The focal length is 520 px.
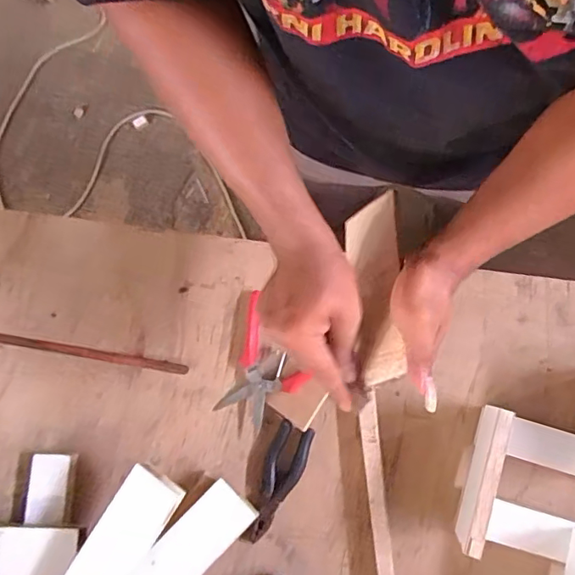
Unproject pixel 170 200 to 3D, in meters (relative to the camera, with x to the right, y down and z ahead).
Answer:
(-0.298, -0.237, 1.494)

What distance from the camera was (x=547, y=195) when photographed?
374 mm

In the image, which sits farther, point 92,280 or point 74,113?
point 74,113

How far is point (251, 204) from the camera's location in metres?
0.45

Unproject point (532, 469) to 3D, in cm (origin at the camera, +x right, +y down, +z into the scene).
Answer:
(30.9, 22.8, 61.1)

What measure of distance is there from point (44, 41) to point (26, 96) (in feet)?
0.83

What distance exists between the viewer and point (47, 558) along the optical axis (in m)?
0.65

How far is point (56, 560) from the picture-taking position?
0.65 meters

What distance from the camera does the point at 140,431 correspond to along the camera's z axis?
69.8 cm

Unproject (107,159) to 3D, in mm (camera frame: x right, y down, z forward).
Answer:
(-464, -346, 1517)

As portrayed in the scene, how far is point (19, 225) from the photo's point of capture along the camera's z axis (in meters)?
0.78

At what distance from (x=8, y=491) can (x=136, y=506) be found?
19.9 cm

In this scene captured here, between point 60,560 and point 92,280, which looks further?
point 92,280

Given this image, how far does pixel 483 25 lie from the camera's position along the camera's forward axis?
1.041 feet

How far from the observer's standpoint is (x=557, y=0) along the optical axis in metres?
0.25

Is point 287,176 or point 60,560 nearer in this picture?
point 287,176

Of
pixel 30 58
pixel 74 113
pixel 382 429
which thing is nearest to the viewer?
pixel 382 429

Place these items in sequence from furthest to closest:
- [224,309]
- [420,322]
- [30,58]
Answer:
[30,58] > [224,309] > [420,322]

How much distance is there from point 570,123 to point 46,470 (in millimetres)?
684

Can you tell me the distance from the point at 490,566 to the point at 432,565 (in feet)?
0.23

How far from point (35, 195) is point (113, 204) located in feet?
0.72

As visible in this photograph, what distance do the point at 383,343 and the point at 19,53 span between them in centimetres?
169.5

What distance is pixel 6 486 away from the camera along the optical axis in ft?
2.35
